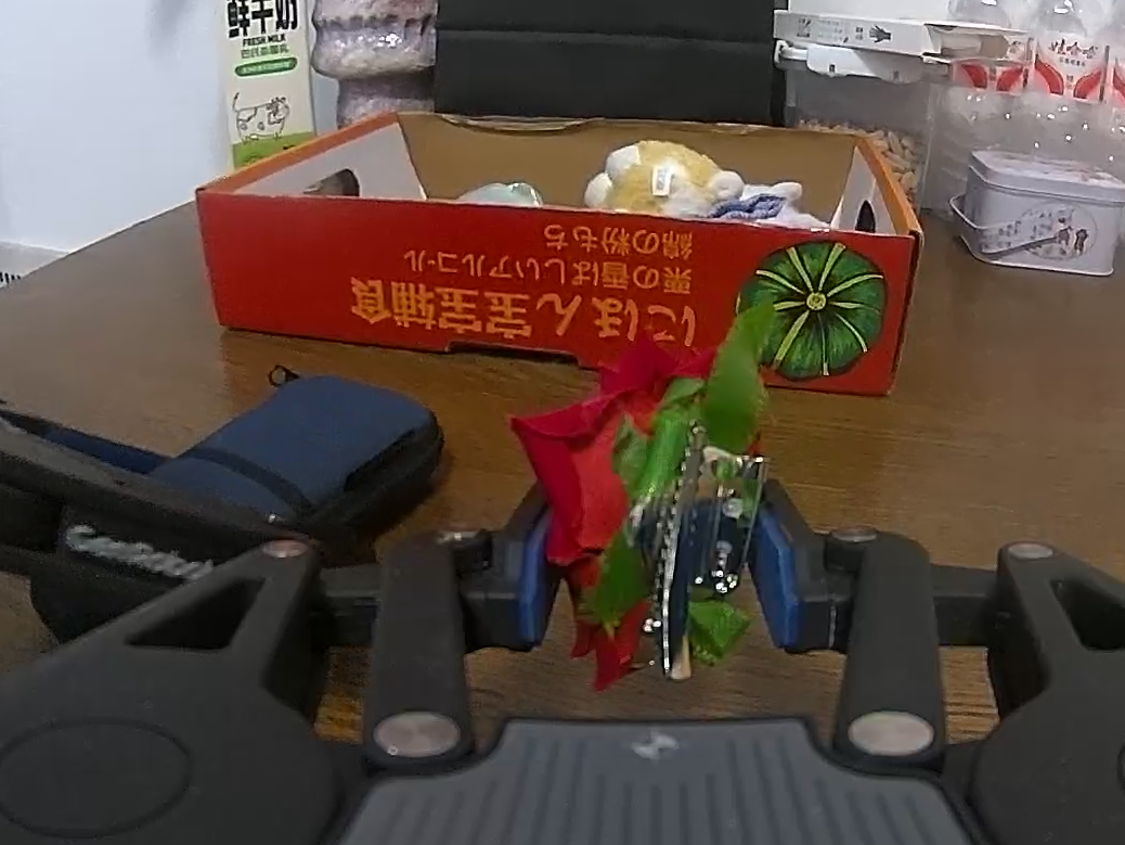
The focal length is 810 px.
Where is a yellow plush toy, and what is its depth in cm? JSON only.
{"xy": [652, 178], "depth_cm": 35.6}
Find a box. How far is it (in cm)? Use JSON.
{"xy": [345, 237], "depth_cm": 33.5}
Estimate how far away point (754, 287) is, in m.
0.317
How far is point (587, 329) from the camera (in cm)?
33.6
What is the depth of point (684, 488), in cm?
11.5
